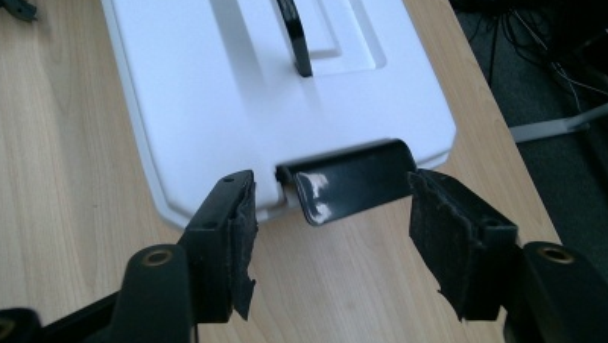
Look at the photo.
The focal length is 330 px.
### Can you tell how far the glossy latch seen at (351, 188) is from the camera? (in inches) Format: JSON
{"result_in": 6.5}

### I wonder if the spot at pixel (52, 196) is further away from the camera than the spot at pixel (592, 198). Format: JSON
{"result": false}

### Which of the spot at pixel (46, 64) or the spot at pixel (201, 59) is the shorter distance from the camera? Format: JSON
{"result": "spot at pixel (201, 59)"}

